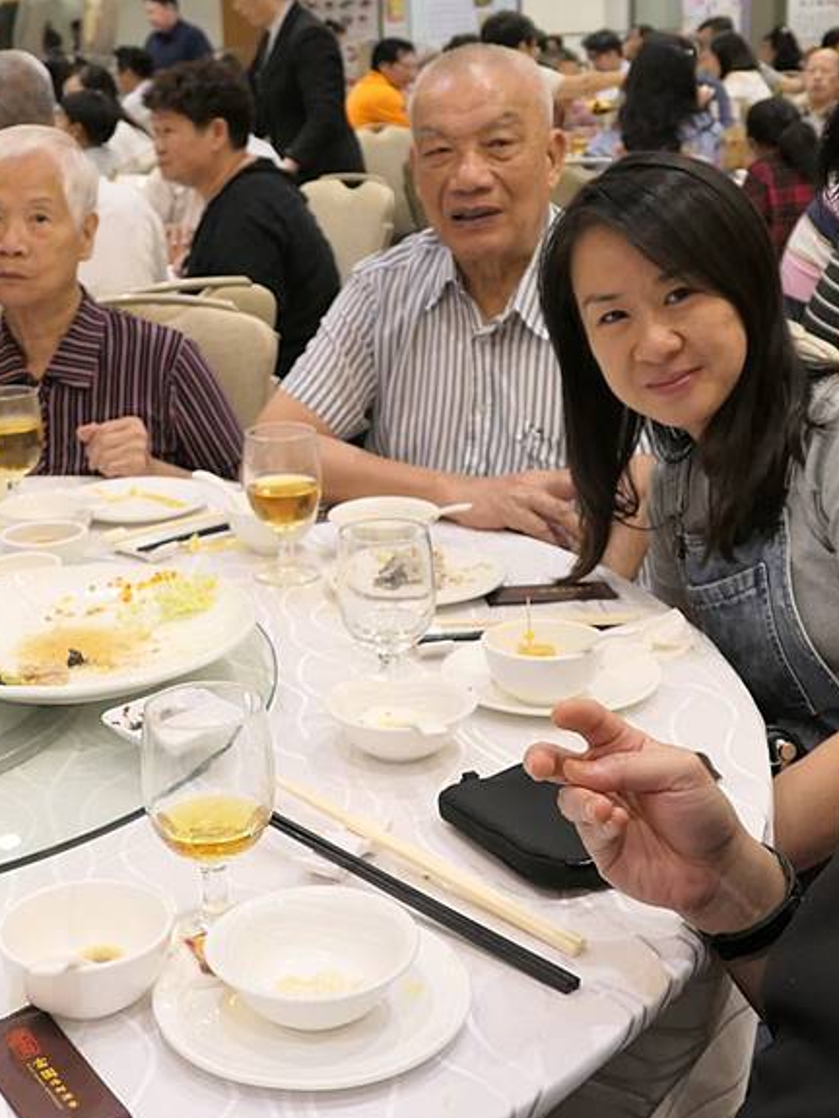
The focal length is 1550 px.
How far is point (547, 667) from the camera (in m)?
1.234
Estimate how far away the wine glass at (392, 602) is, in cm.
127.1
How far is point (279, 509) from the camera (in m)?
1.567
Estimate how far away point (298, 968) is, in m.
0.825
